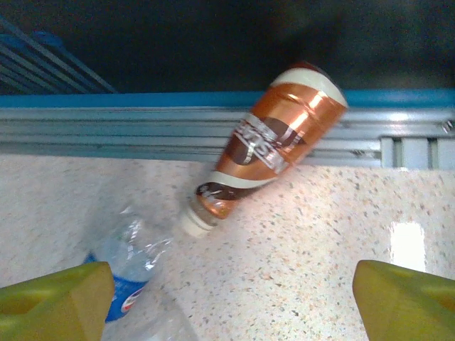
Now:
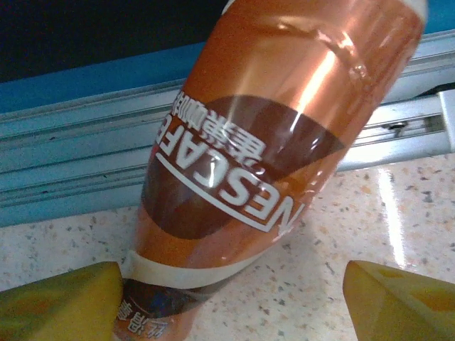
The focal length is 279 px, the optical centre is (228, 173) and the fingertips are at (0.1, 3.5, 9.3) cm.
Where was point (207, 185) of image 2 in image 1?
[253, 145]
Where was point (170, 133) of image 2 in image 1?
[242, 126]
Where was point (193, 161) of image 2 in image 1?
[249, 136]
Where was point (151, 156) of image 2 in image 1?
[231, 134]
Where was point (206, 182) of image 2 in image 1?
[253, 144]
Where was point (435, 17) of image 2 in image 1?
[371, 101]
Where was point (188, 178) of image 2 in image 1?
[246, 142]
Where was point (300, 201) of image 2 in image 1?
[286, 161]
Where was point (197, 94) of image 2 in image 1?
[256, 114]
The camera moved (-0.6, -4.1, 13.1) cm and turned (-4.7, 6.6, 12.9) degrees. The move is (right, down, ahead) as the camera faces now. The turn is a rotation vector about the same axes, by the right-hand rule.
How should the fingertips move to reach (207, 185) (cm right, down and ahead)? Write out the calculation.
Match in image 1: (253, 145)
Lens distortion: small
Corrected for the turn = (253, 145) rotated by (4.7, -6.6, -12.9) degrees = (212, 121)
Parallax in y = 121 − 185 = -64 px
Pixels from centre = 121 − 173 = -52 px
Depth = (focal length × move down − pixels from centre × move ahead) ÷ parallax = (279 × (-4.1) − (-52) × 13.1) ÷ (-64) = (-1143.9 − (-681.2)) ÷ (-64) = -462.7 ÷ (-64) = 7.2 cm
Right of the camera = (x − centre x) × depth ÷ focal length = (207 − 228) × 7.2 ÷ 279 = -0.5 cm
Down from the camera = (y − centre y) × depth ÷ focal length = (185 − 173) × 7.2 ÷ 279 = 0.3 cm
Offset = (right, down, depth) − fingertips = (-0.5, 0.3, 7.2) − (0.1, 3.5, 9.3) = (-0.6, -3.2, -2.1) cm
If I closed now, would that point be between the fingertips? no
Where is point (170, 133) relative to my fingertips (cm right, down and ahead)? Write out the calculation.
Match in image 1: (242, 126)
Lens distortion: small
Corrected for the turn = (242, 126) rotated by (4.7, -6.6, -12.9) degrees = (196, 104)
Parallax in y = 104 − 133 = -29 px
Pixels from centre = 104 − 173 = -69 px
Depth = (focal length × move down − pixels from centre × move ahead) ÷ parallax = (279 × (-4.1) − (-69) × 13.1) ÷ (-29) = (-1143.9 − (-903.9)) ÷ (-29) = -240 ÷ (-29) = 8.3 cm
Right of the camera = (x − centre x) × depth ÷ focal length = (170 − 228) × 8.3 ÷ 279 = -1.7 cm
Down from the camera = (y − centre y) × depth ÷ focal length = (133 − 173) × 8.3 ÷ 279 = -1.2 cm
Offset = (right, down, depth) − fingertips = (-1.7, -1.2, 8.3) − (0.1, 3.5, 9.3) = (-1.8, -4.7, -1.0) cm
If I closed now, would that point be between the fingertips? no
